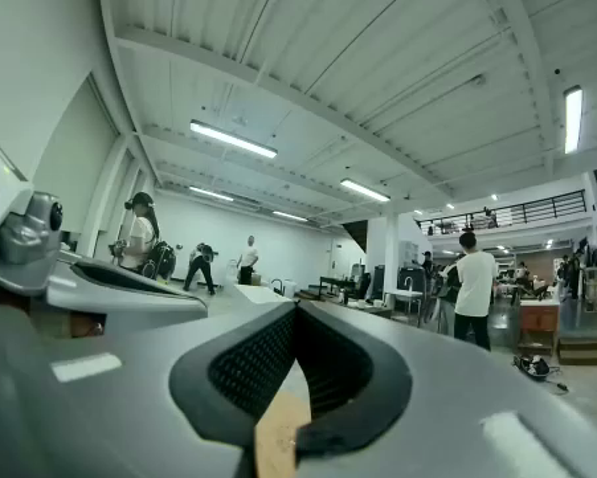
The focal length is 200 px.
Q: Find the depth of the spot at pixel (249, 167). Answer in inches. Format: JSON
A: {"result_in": 125.5}
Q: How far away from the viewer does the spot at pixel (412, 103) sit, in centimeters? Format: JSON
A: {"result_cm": 151.2}
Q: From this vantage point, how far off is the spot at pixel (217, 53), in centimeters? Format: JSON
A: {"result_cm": 119.8}
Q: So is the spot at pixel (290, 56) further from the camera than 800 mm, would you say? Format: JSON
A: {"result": true}
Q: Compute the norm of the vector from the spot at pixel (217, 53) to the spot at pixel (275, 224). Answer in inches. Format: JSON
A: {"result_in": 180.7}
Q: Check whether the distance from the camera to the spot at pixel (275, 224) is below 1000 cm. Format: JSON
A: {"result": true}
